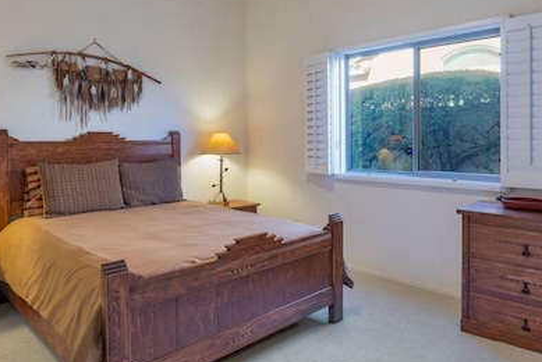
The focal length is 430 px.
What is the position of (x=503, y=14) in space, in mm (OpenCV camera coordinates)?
(1705, -1217, 2920)

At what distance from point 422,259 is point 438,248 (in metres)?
0.18

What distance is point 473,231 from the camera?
108 inches

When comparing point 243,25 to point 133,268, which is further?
point 243,25

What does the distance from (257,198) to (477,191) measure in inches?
102

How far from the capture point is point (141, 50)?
13.9 ft

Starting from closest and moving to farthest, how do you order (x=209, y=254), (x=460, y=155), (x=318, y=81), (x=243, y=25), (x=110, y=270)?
(x=110, y=270)
(x=209, y=254)
(x=460, y=155)
(x=318, y=81)
(x=243, y=25)

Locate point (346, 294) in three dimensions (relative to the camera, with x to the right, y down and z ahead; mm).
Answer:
(629, 925, 3580)

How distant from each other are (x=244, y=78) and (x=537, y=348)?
3893mm

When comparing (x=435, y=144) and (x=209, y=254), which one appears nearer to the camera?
(x=209, y=254)

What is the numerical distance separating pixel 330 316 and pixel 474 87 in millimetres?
2131

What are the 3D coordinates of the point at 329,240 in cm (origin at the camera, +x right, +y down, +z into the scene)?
(41, 40, 299)

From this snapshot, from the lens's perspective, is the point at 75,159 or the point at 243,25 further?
the point at 243,25

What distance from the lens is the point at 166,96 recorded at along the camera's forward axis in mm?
4467

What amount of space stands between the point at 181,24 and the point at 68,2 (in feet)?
3.65

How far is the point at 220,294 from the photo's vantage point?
239cm

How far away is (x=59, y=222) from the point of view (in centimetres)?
330

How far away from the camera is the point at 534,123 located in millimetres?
2785

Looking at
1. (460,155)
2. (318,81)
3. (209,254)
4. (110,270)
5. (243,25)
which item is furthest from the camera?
(243,25)

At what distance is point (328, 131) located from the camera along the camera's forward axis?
4.11 m

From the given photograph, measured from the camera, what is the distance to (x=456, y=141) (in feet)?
11.5

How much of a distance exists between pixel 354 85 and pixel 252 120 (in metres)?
1.39

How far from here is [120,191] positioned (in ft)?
12.7
